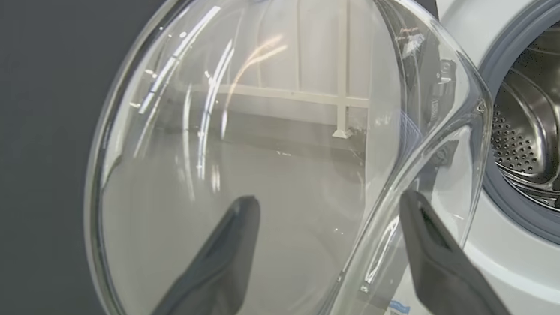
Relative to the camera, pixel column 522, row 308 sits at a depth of 45 cm.
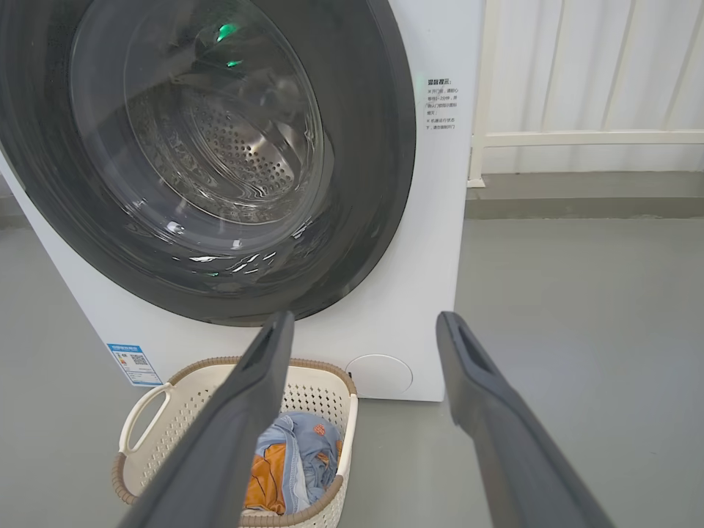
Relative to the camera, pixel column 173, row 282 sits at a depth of 46 cm.
